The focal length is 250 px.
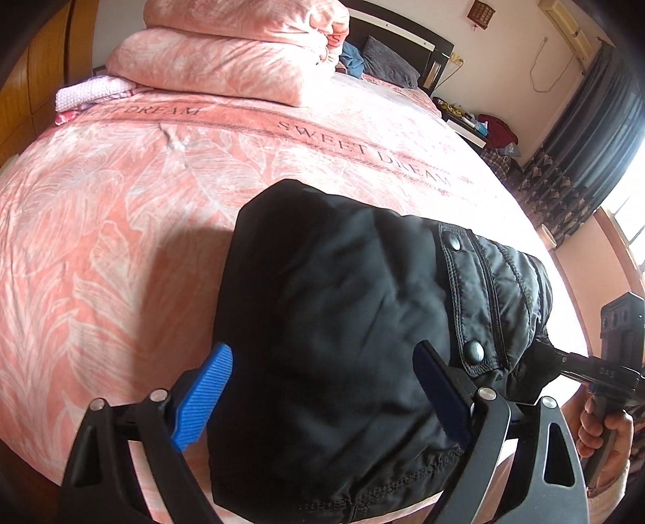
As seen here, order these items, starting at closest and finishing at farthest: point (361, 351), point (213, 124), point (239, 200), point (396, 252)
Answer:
point (361, 351) < point (396, 252) < point (239, 200) < point (213, 124)

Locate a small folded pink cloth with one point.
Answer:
(91, 91)

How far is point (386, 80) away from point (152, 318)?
1580 mm

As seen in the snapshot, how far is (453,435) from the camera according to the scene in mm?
62

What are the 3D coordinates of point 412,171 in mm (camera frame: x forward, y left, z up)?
(467, -192, 217)

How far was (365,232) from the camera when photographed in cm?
17.2

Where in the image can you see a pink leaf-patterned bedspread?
[100,225]

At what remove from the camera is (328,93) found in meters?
0.647

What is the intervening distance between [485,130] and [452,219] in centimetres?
178.2

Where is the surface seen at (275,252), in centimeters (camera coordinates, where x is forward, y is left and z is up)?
(16.6, 3.1, 1.4)

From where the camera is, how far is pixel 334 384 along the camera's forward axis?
12.4 cm

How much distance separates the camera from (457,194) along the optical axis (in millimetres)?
487

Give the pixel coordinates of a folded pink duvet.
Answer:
(241, 53)

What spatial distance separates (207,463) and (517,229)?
83.7 centimetres

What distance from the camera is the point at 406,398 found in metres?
0.125

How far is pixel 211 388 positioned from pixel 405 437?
0.110 metres

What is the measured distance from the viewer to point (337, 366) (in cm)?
12.8

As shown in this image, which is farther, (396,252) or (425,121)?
(425,121)

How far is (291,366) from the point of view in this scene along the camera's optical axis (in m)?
0.127

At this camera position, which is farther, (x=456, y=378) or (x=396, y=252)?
(x=396, y=252)
